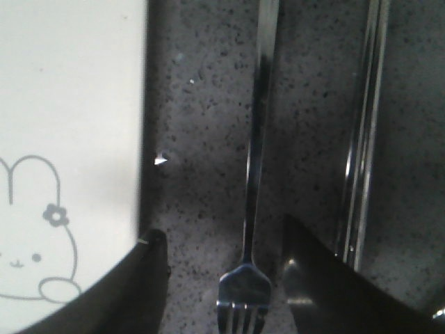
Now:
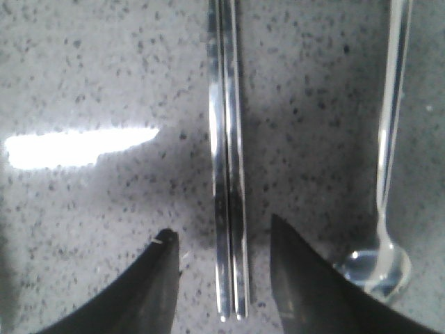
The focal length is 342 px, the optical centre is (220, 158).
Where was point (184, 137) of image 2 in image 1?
[318, 187]
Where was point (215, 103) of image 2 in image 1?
[349, 162]
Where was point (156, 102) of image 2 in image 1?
[301, 156]
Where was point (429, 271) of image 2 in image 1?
out of view
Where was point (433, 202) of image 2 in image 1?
out of view
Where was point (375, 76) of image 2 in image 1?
out of view
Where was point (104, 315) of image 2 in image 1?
on the gripper
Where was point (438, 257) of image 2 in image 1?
out of view
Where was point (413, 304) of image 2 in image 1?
out of view
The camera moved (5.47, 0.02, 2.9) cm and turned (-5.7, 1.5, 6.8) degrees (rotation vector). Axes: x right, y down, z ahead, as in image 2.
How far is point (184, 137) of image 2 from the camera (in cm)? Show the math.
Match in image 1: (318, 187)
Lens distortion: small
Without the rotation = (318, 187) rotated by (5.7, -1.5, -6.8) degrees = (309, 142)
Parallax in x = 309 - 184 = 125 px
Pixels from centre = 309 - 220 = 89 px
Depth = (focal length * move right - pixels from centre * move ahead) / parallax = (342 * 5.47 - 89 * 2.9) / 125 = (1870.74 - 258.1) / 125 = 1612.64 / 125 = 12.9 cm
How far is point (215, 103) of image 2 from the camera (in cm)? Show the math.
Match in image 1: (349, 162)
Lens distortion: small
Without the rotation = (349, 162) rotated by (5.7, -1.5, -6.8) degrees = (337, 113)
Parallax in x = 337 - 215 = 122 px
Pixels from centre = 337 - 220 = 117 px
Depth = (focal length * move right - pixels from centre * move ahead) / parallax = (342 * 5.47 - 117 * 2.9) / 122 = (1870.74 - 339.3) / 122 = 1531.44 / 122 = 12.6 cm
